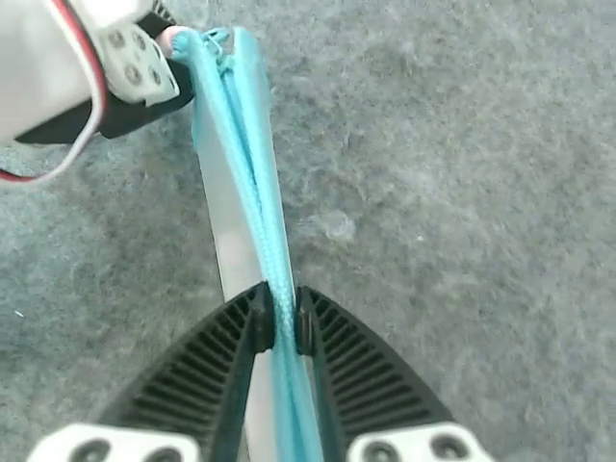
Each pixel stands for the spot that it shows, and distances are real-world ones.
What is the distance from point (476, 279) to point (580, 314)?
2.58 inches

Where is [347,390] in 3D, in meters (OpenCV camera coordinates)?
(0.006, 0.034, 0.092)

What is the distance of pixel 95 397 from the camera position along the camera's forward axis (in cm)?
21.5

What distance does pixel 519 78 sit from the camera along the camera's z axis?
25.7 centimetres

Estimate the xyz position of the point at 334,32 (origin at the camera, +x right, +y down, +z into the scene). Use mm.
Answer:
(9, -112, 244)

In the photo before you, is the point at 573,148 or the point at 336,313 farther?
the point at 573,148

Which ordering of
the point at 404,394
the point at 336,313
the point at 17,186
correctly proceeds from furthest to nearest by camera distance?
the point at 17,186 → the point at 336,313 → the point at 404,394

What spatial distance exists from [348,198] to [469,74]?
103 millimetres

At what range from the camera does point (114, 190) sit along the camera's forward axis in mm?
222

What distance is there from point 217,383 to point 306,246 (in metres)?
0.143

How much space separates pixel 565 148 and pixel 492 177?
0.164 feet

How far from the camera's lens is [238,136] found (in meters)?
0.146

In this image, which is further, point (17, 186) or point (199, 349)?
point (17, 186)

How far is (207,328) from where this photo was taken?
0.359ft

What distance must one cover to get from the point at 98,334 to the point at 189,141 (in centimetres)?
10.7

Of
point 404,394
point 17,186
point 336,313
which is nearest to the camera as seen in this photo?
point 404,394

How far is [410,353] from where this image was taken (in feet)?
0.774

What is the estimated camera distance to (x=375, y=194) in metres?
0.239

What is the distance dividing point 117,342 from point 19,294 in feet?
0.171

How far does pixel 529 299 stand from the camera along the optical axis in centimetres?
24.6

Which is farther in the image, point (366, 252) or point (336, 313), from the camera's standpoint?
point (366, 252)

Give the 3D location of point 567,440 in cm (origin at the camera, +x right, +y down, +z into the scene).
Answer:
(13.9, 11.7, 24.3)

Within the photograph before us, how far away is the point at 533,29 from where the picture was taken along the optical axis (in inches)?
10.28
